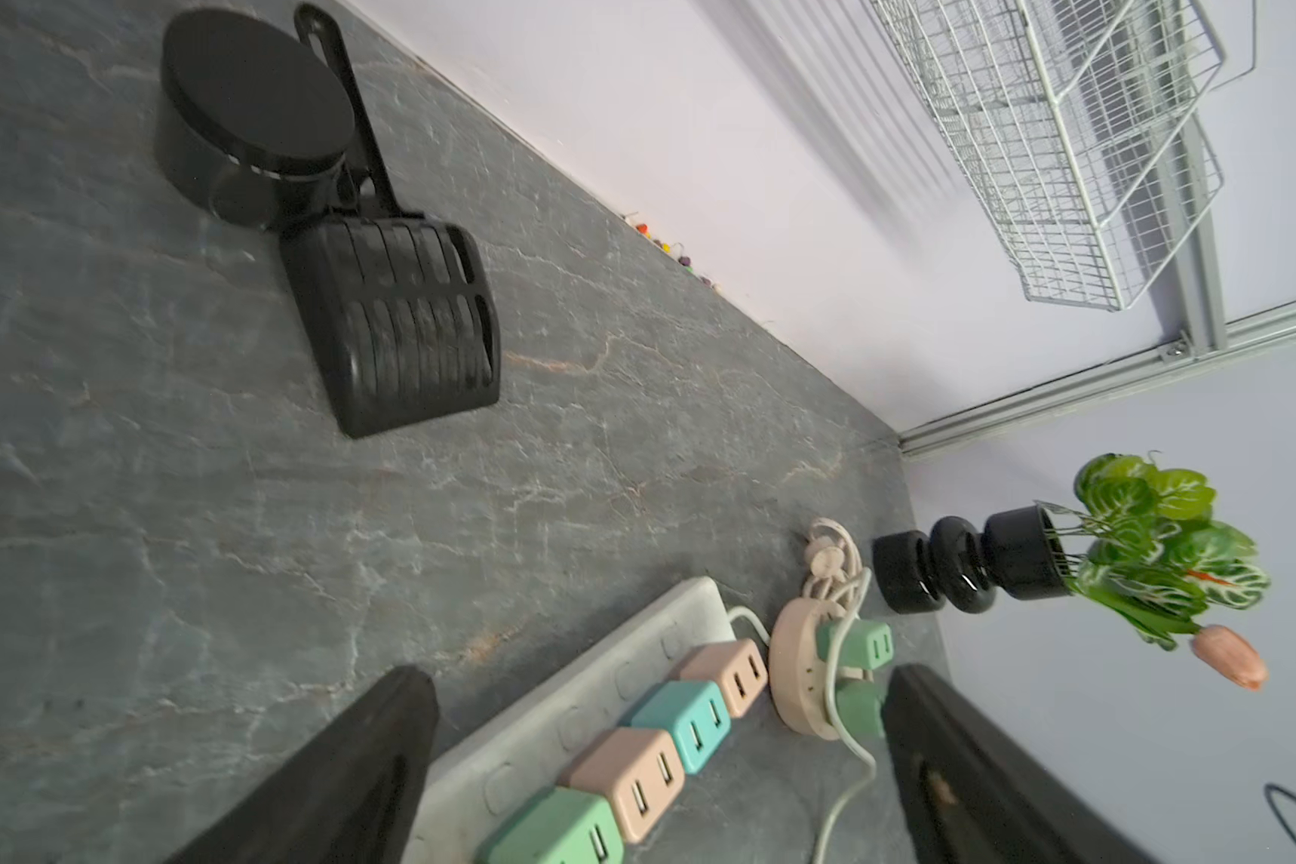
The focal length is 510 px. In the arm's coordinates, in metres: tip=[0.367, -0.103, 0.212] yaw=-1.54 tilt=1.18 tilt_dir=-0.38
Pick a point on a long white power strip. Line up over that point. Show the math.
Long white power strip: pixel (516, 755)
Spot straight below the gripper: (330, 717)
Offset right in the picture ≈ 0.076 m
Offset up in the picture ≈ -0.013 m
Picture right, in the arm's axes = (cos(yaw), sin(yaw)) = (cos(-1.54), sin(-1.54)) = (0.031, -1.000)
Picture up, in the arm's axes = (-sin(yaw), cos(yaw)) = (1.000, 0.031)
Move = offset right * picture right + offset up * picture up = 0.076 * (0.031, -1.000) + (-0.013) * (1.000, 0.031) = (-0.011, -0.076) m
Goal = tip + move = (0.367, -0.103) + (-0.011, -0.076) = (0.356, -0.179) m
Length of the move = sqrt((-0.011)^2 + (-0.076)^2) = 0.077 m
Lined up already (within 0.02 m)? 0.077 >= 0.02, so no
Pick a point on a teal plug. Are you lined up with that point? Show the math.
Teal plug: pixel (686, 708)
Spot straight below the gripper: (330, 717)
Offset right in the picture ≈ 0.141 m
Offset up in the picture ≈ 0.005 m
Picture right, in the arm's axes = (cos(yaw), sin(yaw)) = (cos(-1.54), sin(-1.54)) = (0.031, -1.000)
Picture up, in the arm's axes = (-sin(yaw), cos(yaw)) = (1.000, 0.031)
Move = offset right * picture right + offset up * picture up = 0.141 * (0.031, -1.000) + 0.005 * (1.000, 0.031) = (0.009, -0.141) m
Goal = tip + move = (0.367, -0.103) + (0.009, -0.141) = (0.376, -0.244) m
Length of the move = sqrt(0.009^2 + (-0.141)^2) = 0.141 m
Lined up (within 0.02 m)? 0.141 >= 0.02, so no
